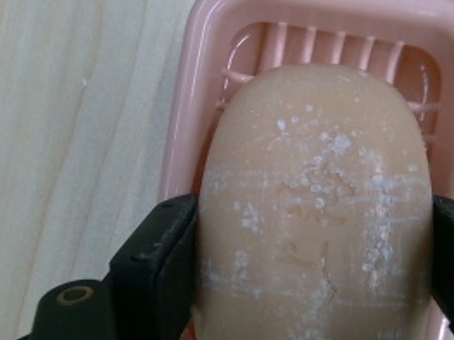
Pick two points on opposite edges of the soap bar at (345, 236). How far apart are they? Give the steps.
Physical size ~ 5.1 cm
Endpoints: (198, 231), (431, 239)
Size in pixels = sqrt((431 - 198)**2 + (239 - 231)**2) = 233 px
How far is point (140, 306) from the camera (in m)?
0.07
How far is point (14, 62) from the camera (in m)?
0.13
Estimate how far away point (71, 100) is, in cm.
13.2
